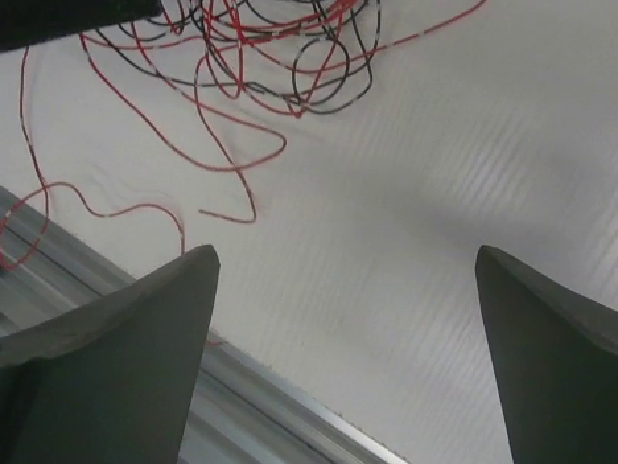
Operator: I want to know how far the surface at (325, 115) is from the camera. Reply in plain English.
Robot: About 10.2 inches.
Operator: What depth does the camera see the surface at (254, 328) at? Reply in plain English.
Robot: 11.3 inches from the camera.
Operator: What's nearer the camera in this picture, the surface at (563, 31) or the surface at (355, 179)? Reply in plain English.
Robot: The surface at (563, 31), by the look of it.
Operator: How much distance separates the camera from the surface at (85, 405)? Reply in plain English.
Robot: It's 3.2 inches away.
